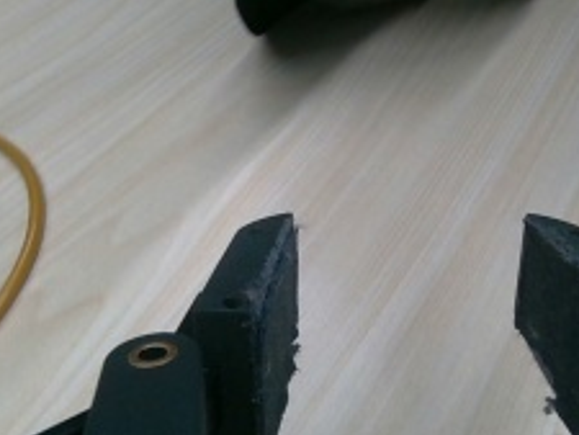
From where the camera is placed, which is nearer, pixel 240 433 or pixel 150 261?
pixel 240 433

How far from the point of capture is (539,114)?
0.241 meters

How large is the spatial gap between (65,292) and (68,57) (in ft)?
0.483

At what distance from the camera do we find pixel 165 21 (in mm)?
318

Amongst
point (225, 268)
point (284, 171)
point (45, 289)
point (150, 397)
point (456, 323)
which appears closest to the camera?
point (150, 397)

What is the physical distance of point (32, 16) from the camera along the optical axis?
335 mm

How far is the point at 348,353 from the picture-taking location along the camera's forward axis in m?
0.183

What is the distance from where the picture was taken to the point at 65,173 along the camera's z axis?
25.2cm

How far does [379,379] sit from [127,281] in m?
0.099

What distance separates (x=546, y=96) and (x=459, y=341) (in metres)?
0.134

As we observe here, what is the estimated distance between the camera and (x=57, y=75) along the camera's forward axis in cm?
29.7

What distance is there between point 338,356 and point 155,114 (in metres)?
0.150

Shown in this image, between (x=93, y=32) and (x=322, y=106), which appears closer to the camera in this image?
(x=322, y=106)

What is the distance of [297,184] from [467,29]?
0.135m

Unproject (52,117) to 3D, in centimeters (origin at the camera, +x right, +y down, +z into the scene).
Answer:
(-10.9, -4.7, 27.7)

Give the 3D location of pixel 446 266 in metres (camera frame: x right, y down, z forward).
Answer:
(0.057, 0.018, 0.198)

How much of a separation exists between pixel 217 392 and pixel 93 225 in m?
0.169

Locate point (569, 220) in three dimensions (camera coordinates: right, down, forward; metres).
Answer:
(0.108, 0.001, 0.203)

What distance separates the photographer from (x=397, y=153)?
0.236m

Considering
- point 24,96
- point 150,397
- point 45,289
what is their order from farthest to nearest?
point 24,96 > point 45,289 > point 150,397

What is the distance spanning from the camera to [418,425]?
0.541 feet

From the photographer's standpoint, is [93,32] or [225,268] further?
[93,32]

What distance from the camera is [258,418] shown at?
0.078 metres
